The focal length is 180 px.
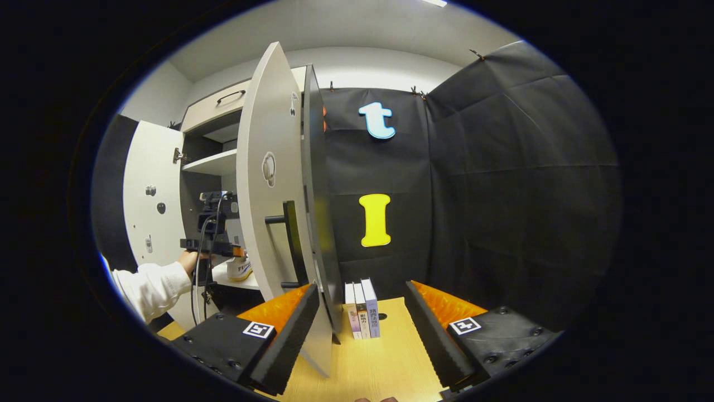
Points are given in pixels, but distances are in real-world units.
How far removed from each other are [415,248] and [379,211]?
0.371 metres

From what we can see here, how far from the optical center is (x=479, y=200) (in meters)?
0.730

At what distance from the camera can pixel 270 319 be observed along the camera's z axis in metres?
0.075

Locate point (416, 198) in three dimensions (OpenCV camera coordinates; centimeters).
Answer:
(35.6, -4.7, 105.3)

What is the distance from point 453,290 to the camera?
2.845ft

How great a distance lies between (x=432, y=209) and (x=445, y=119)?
0.656 metres

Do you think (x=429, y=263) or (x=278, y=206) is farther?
(x=429, y=263)

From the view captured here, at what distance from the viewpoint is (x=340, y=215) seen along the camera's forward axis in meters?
0.978

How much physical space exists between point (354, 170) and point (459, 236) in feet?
2.389

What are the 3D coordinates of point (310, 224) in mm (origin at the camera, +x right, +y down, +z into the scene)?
(-112, 52, 411)

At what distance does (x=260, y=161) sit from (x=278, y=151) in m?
0.072

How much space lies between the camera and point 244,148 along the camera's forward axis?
0.154 m

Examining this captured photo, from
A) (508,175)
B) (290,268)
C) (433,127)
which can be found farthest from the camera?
(433,127)

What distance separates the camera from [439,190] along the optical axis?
1.021 m

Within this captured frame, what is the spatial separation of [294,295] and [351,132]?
1.021 m

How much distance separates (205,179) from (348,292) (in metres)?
0.789

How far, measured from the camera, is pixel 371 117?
97.0 cm

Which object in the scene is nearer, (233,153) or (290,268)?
(290,268)

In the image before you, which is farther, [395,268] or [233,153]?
[395,268]

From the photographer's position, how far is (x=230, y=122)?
455mm

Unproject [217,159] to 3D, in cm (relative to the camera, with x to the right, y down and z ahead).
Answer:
(-47.4, -17.4, 44.9)

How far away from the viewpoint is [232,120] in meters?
0.448

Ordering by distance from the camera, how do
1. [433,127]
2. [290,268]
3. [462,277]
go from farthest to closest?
1. [433,127]
2. [462,277]
3. [290,268]
